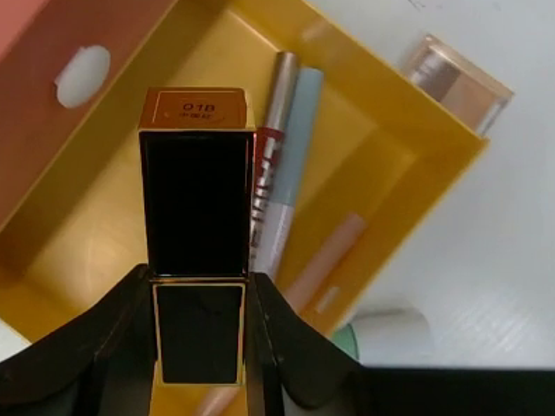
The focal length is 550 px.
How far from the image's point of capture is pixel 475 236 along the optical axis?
1.195 ft

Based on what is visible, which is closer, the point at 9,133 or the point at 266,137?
the point at 9,133

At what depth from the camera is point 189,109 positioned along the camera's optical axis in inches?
4.80

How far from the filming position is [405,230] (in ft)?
0.758

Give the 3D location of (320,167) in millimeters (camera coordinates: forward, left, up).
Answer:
(283, -21, 20)

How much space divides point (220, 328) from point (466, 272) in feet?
0.847

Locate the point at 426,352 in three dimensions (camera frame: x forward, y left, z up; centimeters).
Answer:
(33.5, -8.8, -8.6)

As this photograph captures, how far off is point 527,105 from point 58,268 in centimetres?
30.9

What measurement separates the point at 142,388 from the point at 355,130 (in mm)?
200

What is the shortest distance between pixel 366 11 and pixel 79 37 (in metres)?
0.260

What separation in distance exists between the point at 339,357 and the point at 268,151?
0.188 meters

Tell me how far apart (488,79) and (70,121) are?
28.4cm

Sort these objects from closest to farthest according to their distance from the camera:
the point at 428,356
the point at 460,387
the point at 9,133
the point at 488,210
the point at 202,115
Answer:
1. the point at 460,387
2. the point at 202,115
3. the point at 9,133
4. the point at 428,356
5. the point at 488,210

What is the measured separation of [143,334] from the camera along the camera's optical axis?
0.381ft

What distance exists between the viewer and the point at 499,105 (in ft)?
1.216

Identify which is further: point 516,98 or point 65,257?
point 516,98

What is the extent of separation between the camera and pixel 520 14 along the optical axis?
38.1cm

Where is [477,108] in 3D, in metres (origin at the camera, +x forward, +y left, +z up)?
(0.367, -0.127, 0.064)

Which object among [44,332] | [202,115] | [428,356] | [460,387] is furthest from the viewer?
[428,356]

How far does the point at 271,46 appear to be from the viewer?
11.08 inches

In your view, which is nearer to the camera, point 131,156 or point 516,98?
point 131,156

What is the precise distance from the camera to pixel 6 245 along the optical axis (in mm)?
255

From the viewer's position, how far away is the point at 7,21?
12.8 centimetres
